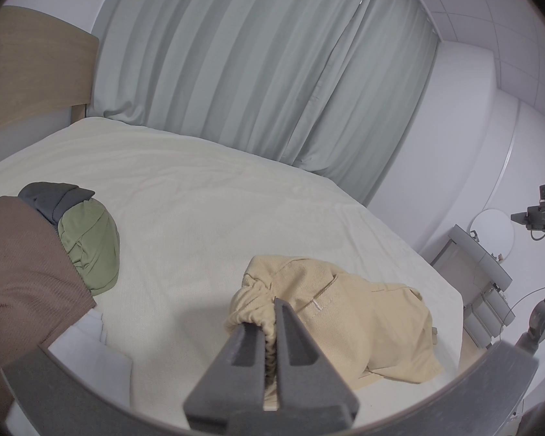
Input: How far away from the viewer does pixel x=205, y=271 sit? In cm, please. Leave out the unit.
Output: 23.7
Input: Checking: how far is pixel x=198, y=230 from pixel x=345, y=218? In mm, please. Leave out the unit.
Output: 644
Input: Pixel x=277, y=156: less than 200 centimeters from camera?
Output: Yep
